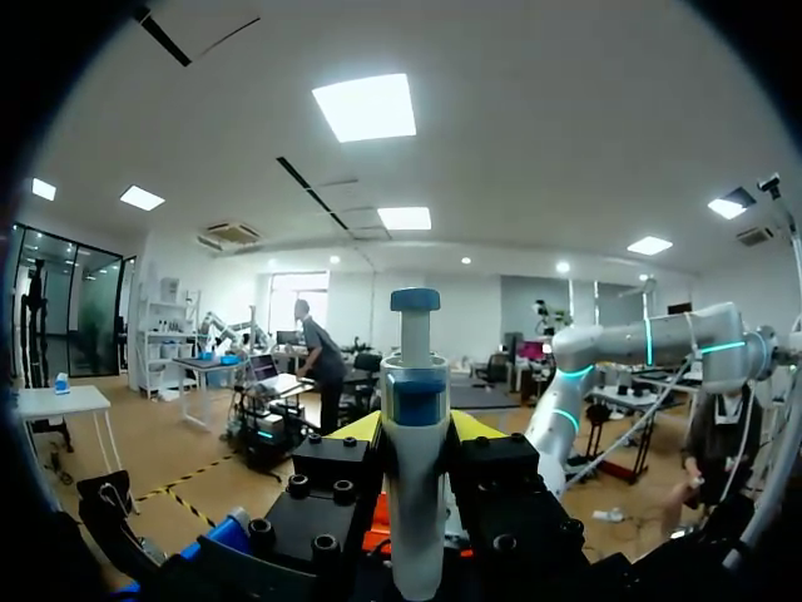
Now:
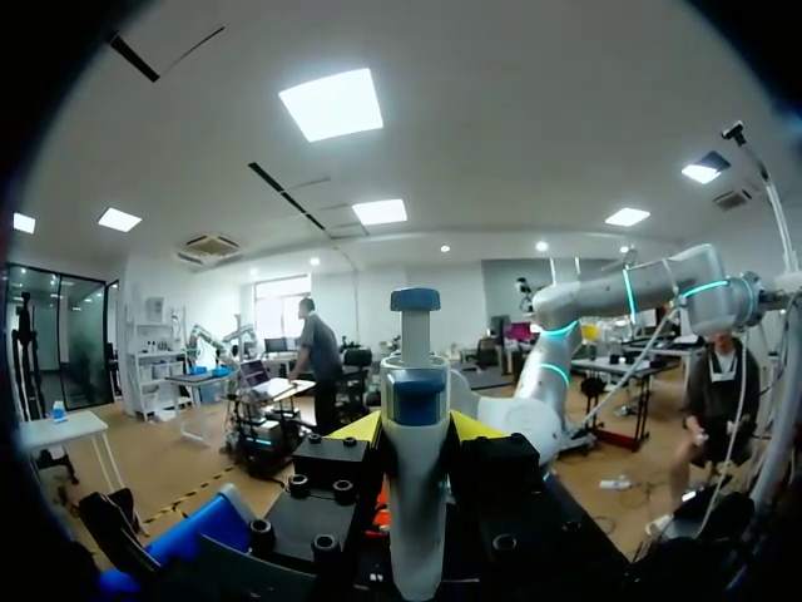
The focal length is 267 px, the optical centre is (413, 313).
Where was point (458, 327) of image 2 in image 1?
[471, 340]
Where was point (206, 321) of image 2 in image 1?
[220, 307]
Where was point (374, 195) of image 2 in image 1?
[400, 200]
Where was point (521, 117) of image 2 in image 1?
[555, 137]
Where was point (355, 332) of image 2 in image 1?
[368, 334]
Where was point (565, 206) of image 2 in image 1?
[590, 229]
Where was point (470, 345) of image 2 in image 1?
[481, 359]
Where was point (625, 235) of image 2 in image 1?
[646, 263]
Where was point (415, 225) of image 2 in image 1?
[438, 234]
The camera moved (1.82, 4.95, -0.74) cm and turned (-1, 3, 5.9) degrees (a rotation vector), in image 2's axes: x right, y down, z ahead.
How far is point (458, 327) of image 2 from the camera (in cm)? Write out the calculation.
In image 1: (471, 340)
Lens distortion: small
Without the rotation = (471, 340) rotated by (1, -3, -5.9) degrees = (459, 330)
Shift in y = 330 - 327 = 3 px, too small to triangulate
Depth by eye ≈ 529.0 cm
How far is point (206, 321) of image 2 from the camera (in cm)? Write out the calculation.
In image 1: (220, 307)
Lens distortion: too large to triangulate
Depth by eye ≈ 409.7 cm
